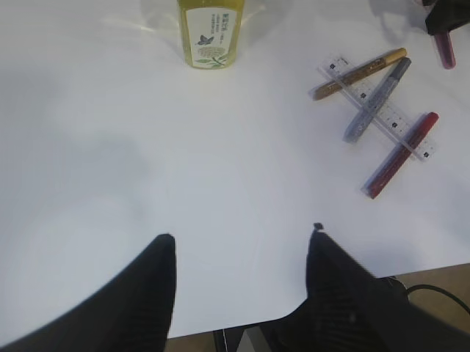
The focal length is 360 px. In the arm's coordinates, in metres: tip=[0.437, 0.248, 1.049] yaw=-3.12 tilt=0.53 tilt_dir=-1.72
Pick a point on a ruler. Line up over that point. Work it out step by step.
Ruler: at (391, 120)
Where the gripper would land: (212, 232)
Offset right in the picture ≈ 0.214 m
Offset up in the picture ≈ 0.136 m
Picture right, in the arm's axes = (cos(yaw), sin(yaw)) = (cos(-3.12), sin(-3.12)) = (-1.000, -0.022)
Picture up, in the arm's axes = (-sin(yaw), cos(yaw)) = (0.022, -1.000)
Move = offset right * picture right + offset up * picture up = 0.214 * (-1.000, -0.022) + 0.136 * (0.022, -1.000) = (-0.211, -0.141) m
New position = tip + move = (0.437, 0.248) + (-0.211, -0.141) = (0.226, 0.107) m
Length of the move = sqrt((-0.211)^2 + (-0.141)^2) = 0.254 m
Lined up before moving (within 0.02 m)? 0.254 >= 0.02, so no
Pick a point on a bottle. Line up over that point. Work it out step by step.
Bottle: at (209, 22)
Where the gripper would land: (212, 232)
Offset right in the picture ≈ -0.010 m
Offset up in the picture ≈ 0.188 m
Picture right, in the arm's axes = (cos(yaw), sin(yaw)) = (cos(-3.12), sin(-3.12)) = (-1.000, -0.022)
Picture up, in the arm's axes = (-sin(yaw), cos(yaw)) = (0.022, -1.000)
Move = offset right * picture right + offset up * picture up = -0.010 * (-1.000, -0.022) + 0.188 * (0.022, -1.000) = (0.014, -0.188) m
New position = tip + move = (0.437, 0.248) + (0.014, -0.188) = (0.451, 0.060) m
Length of the move = sqrt(0.014^2 + (-0.188)^2) = 0.189 m
Lined up before moving (within 0.02 m)? 0.189 >= 0.02, so no
